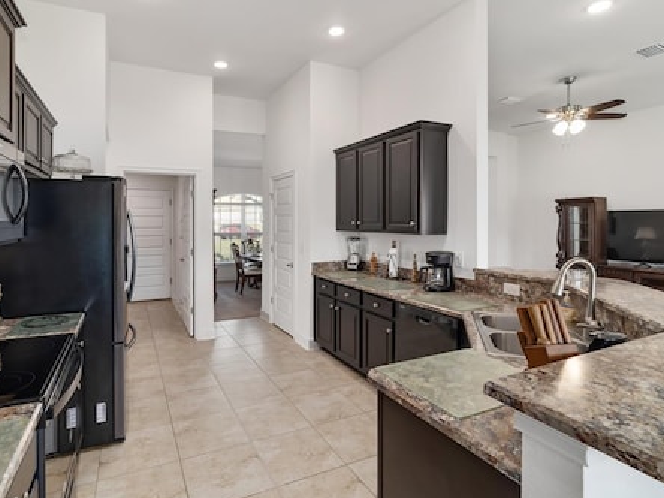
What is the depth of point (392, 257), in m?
3.893
